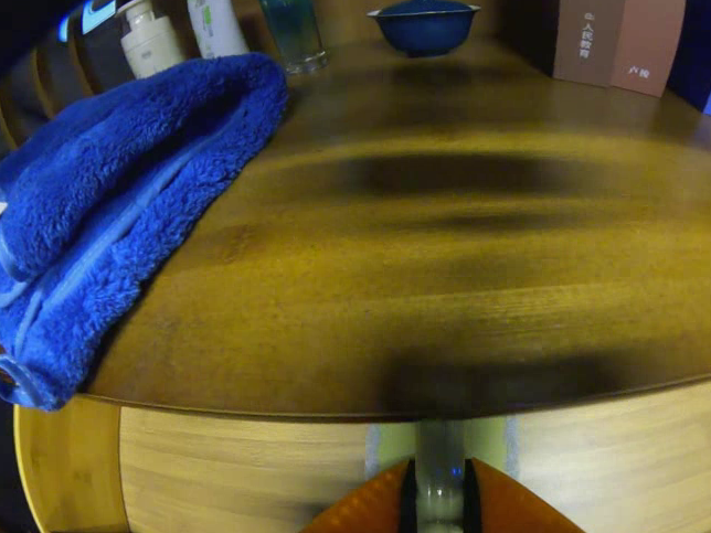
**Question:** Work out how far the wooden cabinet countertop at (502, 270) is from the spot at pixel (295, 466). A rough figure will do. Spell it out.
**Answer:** Seventeen centimetres

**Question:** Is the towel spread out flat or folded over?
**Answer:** It is folded over on itself.

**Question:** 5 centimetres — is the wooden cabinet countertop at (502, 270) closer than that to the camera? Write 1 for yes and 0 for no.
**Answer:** 0

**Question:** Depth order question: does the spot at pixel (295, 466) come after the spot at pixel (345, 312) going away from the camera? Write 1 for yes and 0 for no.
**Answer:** 1

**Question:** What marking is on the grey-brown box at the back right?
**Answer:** White Chinese characters

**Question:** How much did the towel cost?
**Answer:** Can't tell from the photo.

